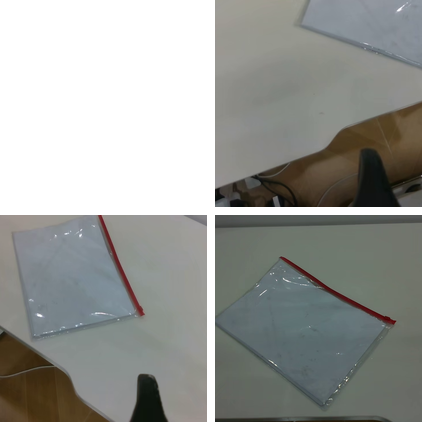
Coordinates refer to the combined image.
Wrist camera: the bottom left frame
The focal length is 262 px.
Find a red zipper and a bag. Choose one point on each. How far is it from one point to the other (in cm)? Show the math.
Red zipper: pixel (123, 275), depth ≈ 61.9 cm
Bag: pixel (71, 279), depth ≈ 60.2 cm
Gap across the image ≈ 12.1 cm
Depth gap = 61.9 - 60.2 = 1.7 cm
Straight-line distance = √(gap across the image² + depth gap²) = √(12.1² + 1.7²) = 12.2 cm
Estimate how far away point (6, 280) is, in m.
0.59
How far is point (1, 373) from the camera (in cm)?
130.1
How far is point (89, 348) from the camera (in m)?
0.52
